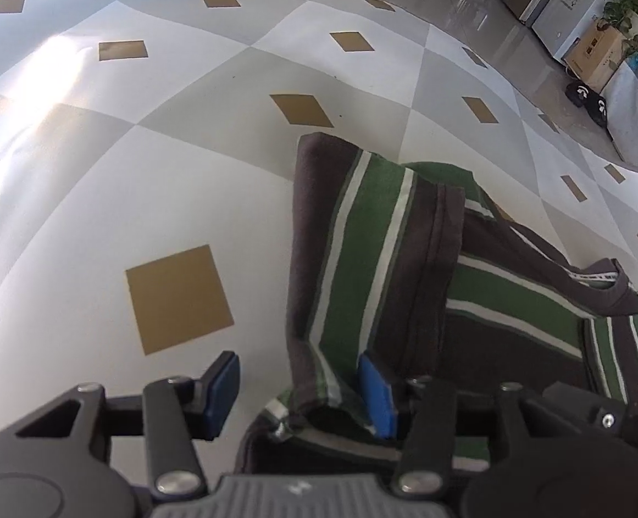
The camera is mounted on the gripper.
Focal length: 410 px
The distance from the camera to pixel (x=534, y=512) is 4.8 centimeters.
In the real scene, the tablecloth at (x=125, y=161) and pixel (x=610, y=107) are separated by 210.4 centimeters, point to point.
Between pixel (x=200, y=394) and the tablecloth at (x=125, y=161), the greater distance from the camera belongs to the tablecloth at (x=125, y=161).
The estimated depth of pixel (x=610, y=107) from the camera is 150.0 centimeters.
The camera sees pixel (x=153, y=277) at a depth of 17.5 centimeters.
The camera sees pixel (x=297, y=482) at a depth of 6.0 centimeters.
